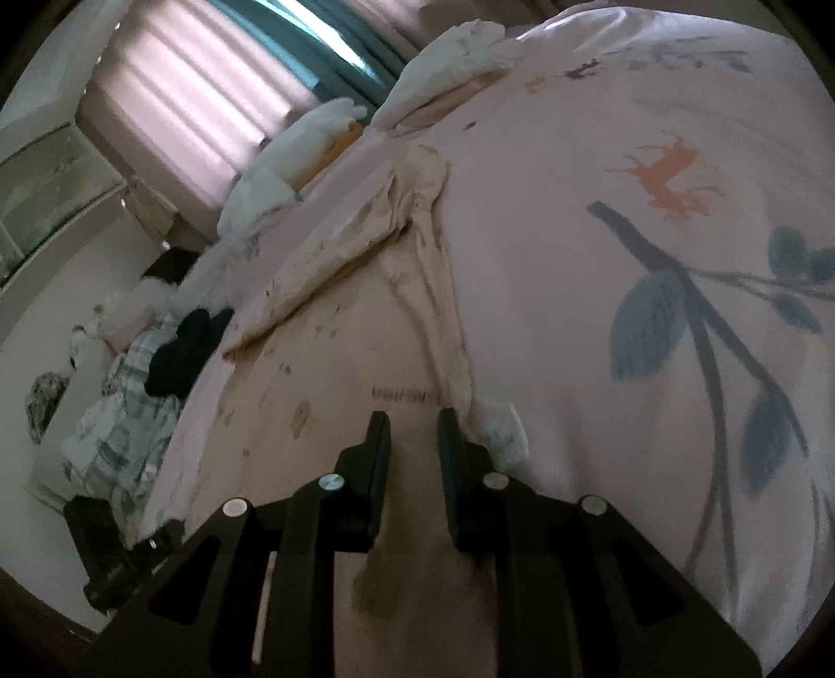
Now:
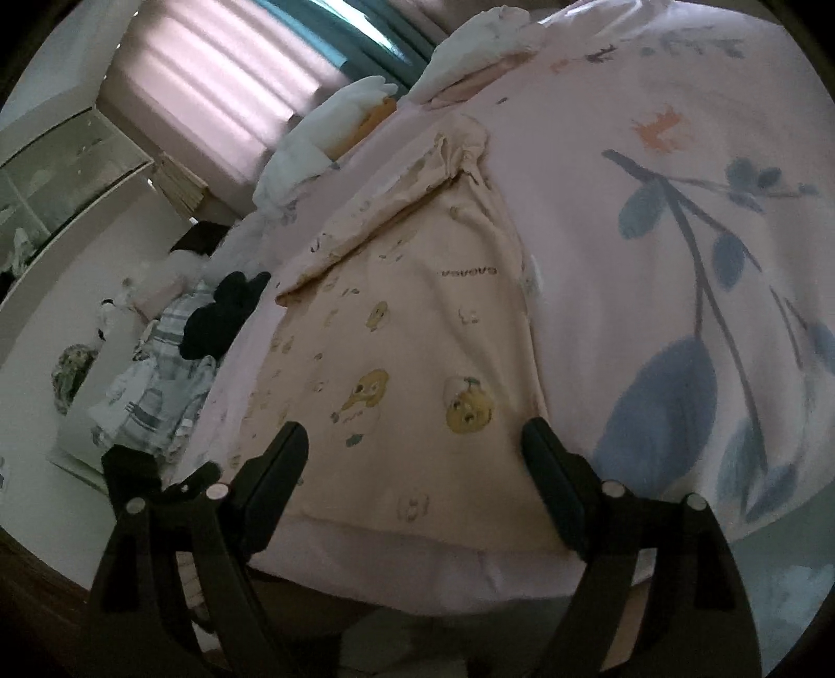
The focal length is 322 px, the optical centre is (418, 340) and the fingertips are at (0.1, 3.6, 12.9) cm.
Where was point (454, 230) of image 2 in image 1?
[391, 316]
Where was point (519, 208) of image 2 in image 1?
[470, 292]
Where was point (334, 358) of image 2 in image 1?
[259, 459]
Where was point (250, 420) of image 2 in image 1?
[196, 495]
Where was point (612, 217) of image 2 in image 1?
[600, 328]
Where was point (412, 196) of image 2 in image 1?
[353, 252]
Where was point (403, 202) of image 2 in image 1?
[343, 259]
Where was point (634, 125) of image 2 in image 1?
[631, 164]
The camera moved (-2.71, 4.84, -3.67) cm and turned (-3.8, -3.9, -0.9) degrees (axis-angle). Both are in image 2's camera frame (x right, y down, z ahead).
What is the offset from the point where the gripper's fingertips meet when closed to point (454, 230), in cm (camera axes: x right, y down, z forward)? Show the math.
In image 1: (391, 316)
Lens distortion: too large to triangulate
Depth ≈ 20.8 cm
Right of the camera ≈ 2.5 cm
Down from the camera ≈ -7.4 cm
Offset = (right, down, depth) - fingertips = (2.5, -7.4, 20.8) - (0.1, 3.6, 12.9) = (2.4, -11.0, 7.9) cm
Between the fingers? no
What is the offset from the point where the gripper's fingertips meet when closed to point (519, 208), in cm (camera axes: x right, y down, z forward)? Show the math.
In image 1: (470, 292)
Lens distortion: too large to triangulate
Depth ≈ 17.4 cm
Right of the camera ≈ 6.1 cm
Down from the camera ≈ -7.9 cm
Offset = (right, down, depth) - fingertips = (6.1, -7.9, 17.4) - (0.1, 3.6, 12.9) = (6.0, -11.5, 4.5) cm
Between the fingers? no
